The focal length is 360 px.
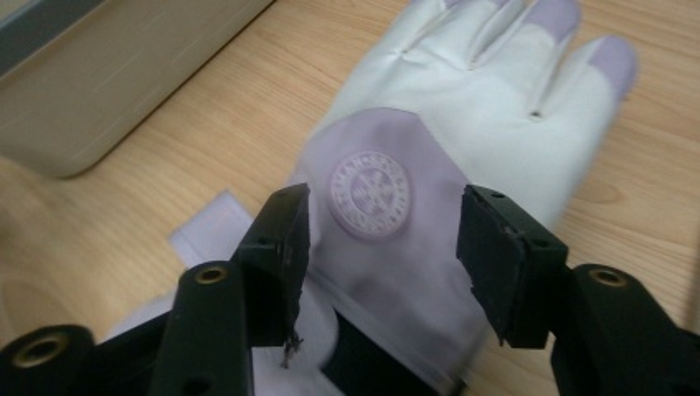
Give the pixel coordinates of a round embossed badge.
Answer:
[370, 192]

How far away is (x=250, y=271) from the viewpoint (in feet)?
0.24

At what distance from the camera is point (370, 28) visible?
25.4 centimetres

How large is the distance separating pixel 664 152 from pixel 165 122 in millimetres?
291

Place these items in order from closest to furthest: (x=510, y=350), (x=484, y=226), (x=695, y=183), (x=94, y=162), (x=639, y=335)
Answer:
(x=639, y=335), (x=484, y=226), (x=510, y=350), (x=695, y=183), (x=94, y=162)

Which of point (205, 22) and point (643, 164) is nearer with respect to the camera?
point (643, 164)

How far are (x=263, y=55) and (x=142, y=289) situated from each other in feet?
0.56

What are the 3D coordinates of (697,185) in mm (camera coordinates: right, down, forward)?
(172, -7, 175)

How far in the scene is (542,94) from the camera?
0.18 metres

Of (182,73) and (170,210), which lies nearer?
(170,210)

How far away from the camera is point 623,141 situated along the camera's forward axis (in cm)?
19.1

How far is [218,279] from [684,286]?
19.5 cm

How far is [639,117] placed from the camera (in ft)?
0.64

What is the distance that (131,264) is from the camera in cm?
19.4

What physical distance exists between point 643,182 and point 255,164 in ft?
0.68

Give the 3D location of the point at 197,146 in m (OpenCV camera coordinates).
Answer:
(-0.095, -0.033, 0.225)

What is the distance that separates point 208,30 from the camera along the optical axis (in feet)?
0.79

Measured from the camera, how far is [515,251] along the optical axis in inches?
2.89
